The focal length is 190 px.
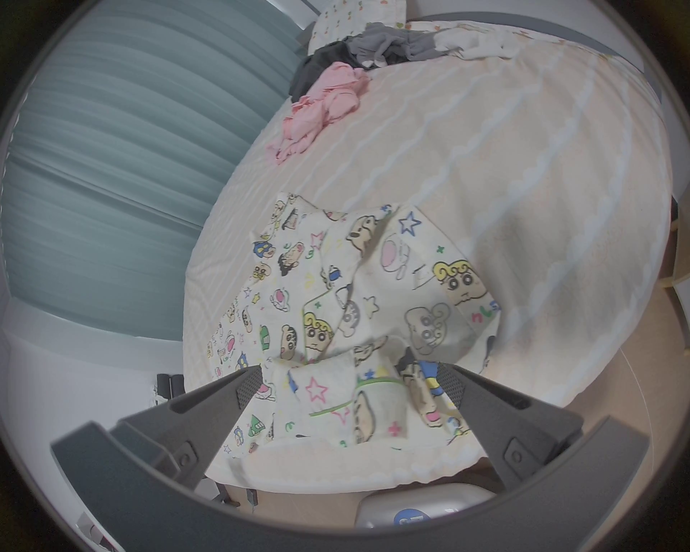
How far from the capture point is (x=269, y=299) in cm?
30.6

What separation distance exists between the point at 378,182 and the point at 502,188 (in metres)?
0.150

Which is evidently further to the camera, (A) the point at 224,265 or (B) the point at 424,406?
(A) the point at 224,265

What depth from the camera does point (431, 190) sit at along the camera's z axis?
0.181 metres

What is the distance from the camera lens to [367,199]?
235mm

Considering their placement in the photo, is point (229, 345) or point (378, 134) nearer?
point (378, 134)

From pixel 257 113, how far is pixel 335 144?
124.2cm

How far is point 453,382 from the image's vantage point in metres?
0.071

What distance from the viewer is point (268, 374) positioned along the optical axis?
23.8cm

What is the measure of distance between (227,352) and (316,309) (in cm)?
32.0

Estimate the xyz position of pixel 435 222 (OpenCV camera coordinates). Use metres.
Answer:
(0.092, -0.054, 0.171)

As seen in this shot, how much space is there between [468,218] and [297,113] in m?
0.448

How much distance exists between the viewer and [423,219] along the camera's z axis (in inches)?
6.78

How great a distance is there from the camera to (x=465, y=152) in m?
0.160

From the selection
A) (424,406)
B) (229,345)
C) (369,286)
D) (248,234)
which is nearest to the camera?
(424,406)

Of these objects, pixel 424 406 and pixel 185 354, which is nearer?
pixel 424 406

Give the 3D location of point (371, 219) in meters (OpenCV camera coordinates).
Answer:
(0.028, -0.059, 0.188)

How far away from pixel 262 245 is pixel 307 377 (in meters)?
0.261

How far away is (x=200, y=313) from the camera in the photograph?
633mm

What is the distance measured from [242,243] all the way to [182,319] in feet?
6.838

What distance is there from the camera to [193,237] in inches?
50.29

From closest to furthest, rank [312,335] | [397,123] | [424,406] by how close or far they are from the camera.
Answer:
1. [424,406]
2. [312,335]
3. [397,123]

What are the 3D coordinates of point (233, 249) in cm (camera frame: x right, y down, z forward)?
(-34.1, -8.3, 51.8)
